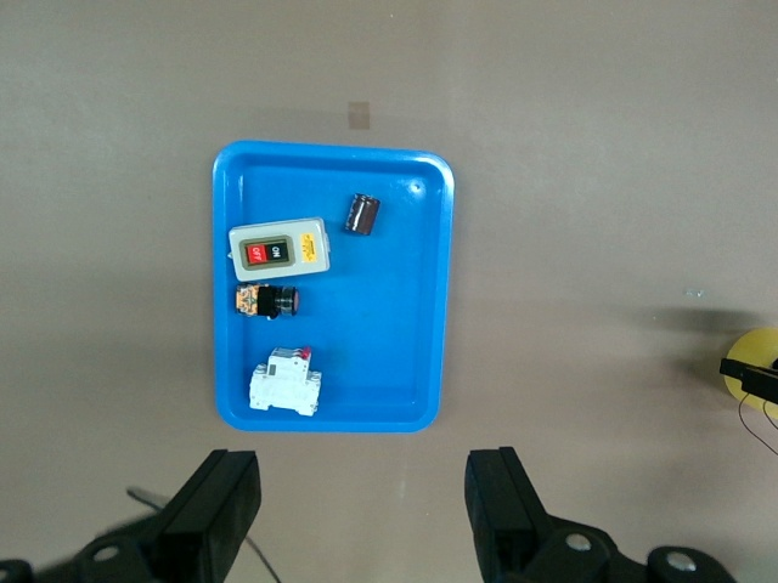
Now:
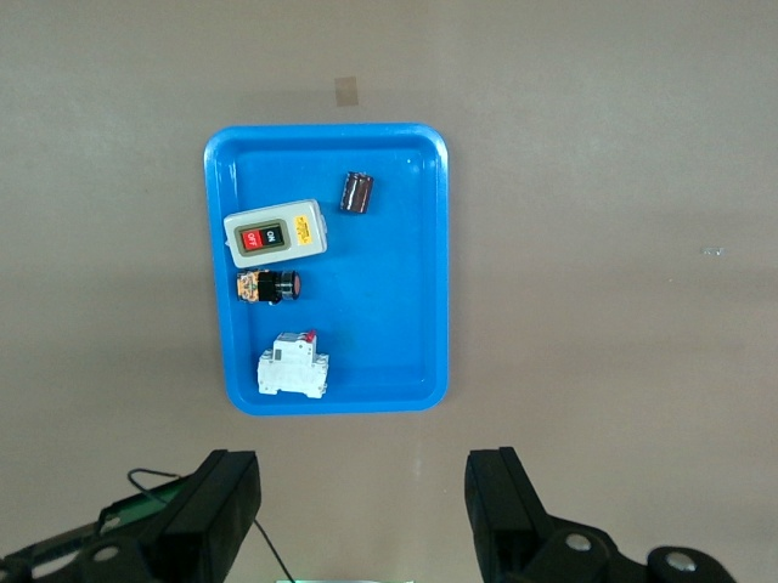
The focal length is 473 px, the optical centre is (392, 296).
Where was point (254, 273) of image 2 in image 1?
[254, 287]
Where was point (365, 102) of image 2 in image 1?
[376, 127]
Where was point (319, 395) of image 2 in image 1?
[310, 412]
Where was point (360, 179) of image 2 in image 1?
[367, 201]
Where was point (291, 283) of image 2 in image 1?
[291, 299]
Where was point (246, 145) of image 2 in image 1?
[256, 159]
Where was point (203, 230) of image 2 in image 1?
[205, 240]
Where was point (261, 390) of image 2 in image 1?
[253, 405]
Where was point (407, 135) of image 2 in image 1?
[416, 162]
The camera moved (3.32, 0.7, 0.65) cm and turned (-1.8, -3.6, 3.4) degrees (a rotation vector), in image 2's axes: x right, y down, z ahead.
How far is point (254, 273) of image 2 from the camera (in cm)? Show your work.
Same point in image 1: (254, 287)
Lens distortion: small
With the camera's turn undone = (254, 287) rotated by (1.8, 3.6, -3.4) degrees = (285, 280)
Disparity in x = 285 - 254 = 31 px
Pixels from centre = 285 - 392 = -107 px
Depth = (focal length * move right - pixels from centre * move ahead) / disparity = (473 * 3.32 - (-107) * 0.65) / 31 = (1570.36 - (-69.55)) / 31 = 1639.91 / 31 = 52.9 cm
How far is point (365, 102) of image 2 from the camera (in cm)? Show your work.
Same point in image 1: (376, 127)
Lens distortion: small
With the camera's turn undone = (376, 127) rotated by (1.8, 3.6, -3.4) degrees = (395, 111)
Disparity in x = 395 - 365 = 30 px
Pixels from centre = 395 - 392 = 3 px
Depth = (focal length * move right - pixels from centre * move ahead) / disparity = (473 * 3.32 - 3 * 0.65) / 30 = (1570.36 - 1.95) / 30 = 1568.41 / 30 = 52.3 cm
